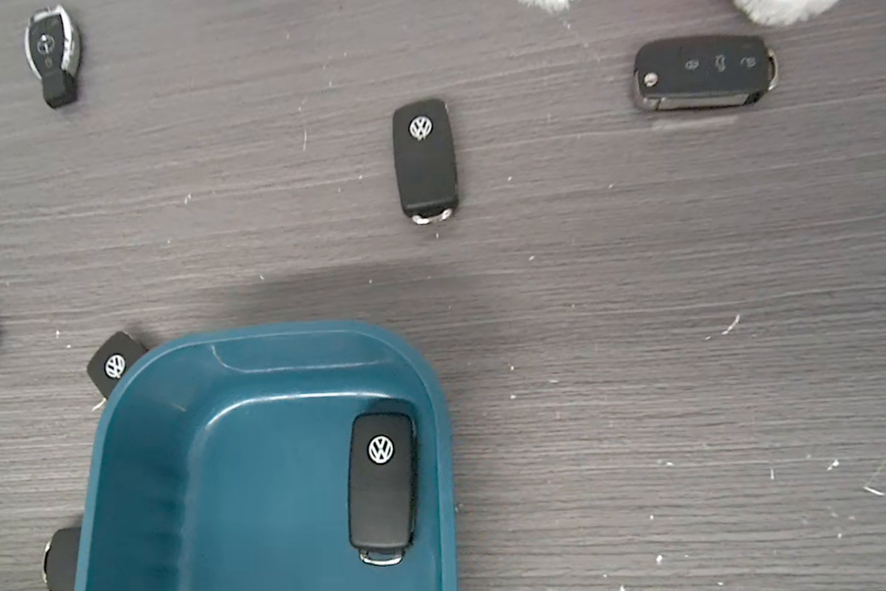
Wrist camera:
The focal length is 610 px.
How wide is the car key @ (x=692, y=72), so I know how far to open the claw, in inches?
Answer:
About 1.5 inches.
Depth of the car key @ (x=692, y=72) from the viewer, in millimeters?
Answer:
About 318 millimeters.
